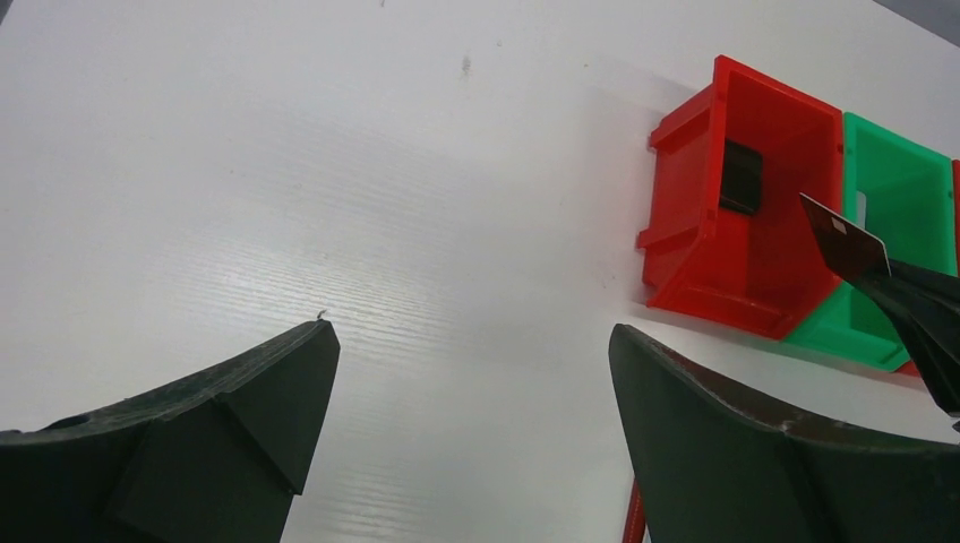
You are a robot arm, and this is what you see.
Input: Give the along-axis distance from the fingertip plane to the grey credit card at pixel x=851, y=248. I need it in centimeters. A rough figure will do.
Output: 10 cm
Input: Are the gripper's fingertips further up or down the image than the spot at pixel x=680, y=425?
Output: up
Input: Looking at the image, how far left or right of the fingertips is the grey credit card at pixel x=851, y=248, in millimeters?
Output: right: 202 mm
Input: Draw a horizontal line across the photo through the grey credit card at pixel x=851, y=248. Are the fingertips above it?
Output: no
